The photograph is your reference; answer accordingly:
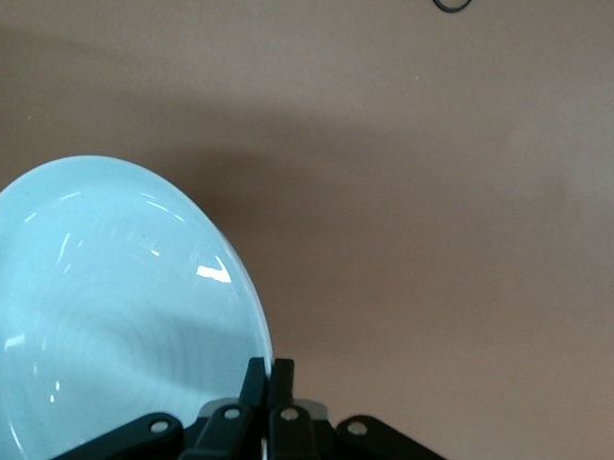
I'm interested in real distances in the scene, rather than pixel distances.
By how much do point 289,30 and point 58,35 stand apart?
0.718 ft

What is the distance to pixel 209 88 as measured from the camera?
0.41 m

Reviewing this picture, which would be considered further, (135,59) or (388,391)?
(388,391)

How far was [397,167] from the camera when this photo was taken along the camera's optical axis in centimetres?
46.6

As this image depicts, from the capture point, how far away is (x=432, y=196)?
0.48m

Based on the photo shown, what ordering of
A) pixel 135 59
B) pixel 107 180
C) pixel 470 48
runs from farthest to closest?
1. pixel 470 48
2. pixel 135 59
3. pixel 107 180

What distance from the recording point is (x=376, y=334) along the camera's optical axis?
538 millimetres

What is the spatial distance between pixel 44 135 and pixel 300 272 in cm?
30.8

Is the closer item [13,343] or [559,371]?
[13,343]

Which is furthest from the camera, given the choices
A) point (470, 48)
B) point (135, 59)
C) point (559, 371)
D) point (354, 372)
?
point (559, 371)

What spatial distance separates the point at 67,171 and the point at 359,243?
35.9cm

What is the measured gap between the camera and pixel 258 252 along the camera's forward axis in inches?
18.93

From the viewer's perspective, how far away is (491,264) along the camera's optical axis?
0.52 meters

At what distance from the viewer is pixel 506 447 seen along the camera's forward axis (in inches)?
25.02

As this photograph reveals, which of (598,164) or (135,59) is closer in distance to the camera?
(135,59)

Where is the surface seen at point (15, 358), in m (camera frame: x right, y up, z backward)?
(-0.138, -0.061, -0.191)

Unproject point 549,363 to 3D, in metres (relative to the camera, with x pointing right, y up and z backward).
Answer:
(0.347, -0.192, -0.588)

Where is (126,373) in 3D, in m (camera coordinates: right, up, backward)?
(-0.081, -0.065, -0.183)

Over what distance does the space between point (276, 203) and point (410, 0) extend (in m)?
0.25

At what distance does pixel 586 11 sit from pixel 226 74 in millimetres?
379

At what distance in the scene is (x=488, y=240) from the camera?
20.09 inches

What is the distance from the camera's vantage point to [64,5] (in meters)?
0.38

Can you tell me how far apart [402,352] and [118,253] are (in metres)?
0.45
